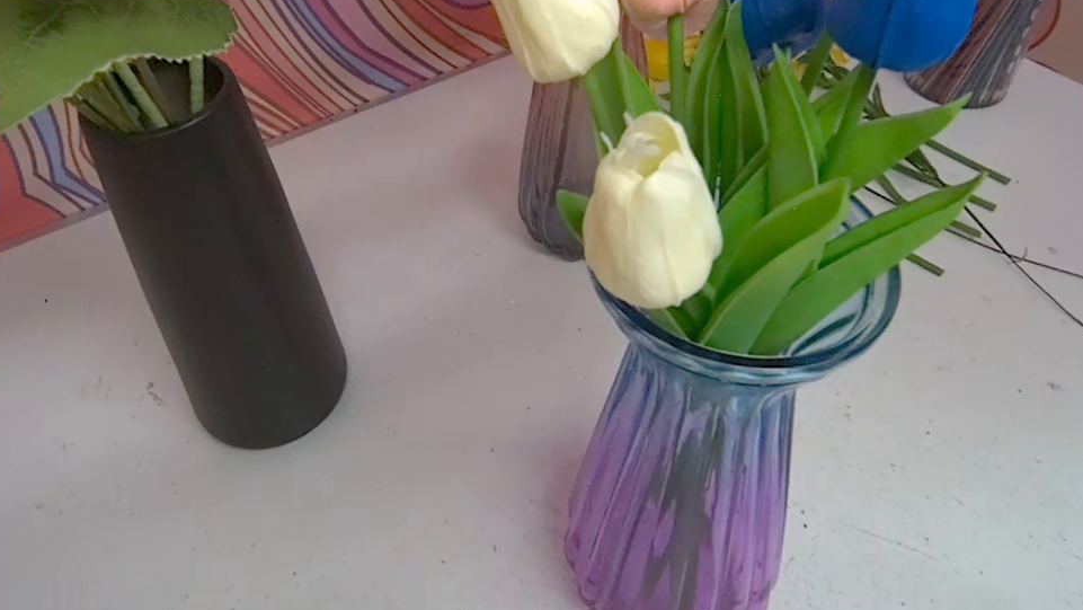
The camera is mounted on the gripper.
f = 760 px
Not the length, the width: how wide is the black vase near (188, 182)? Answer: 8.1 cm
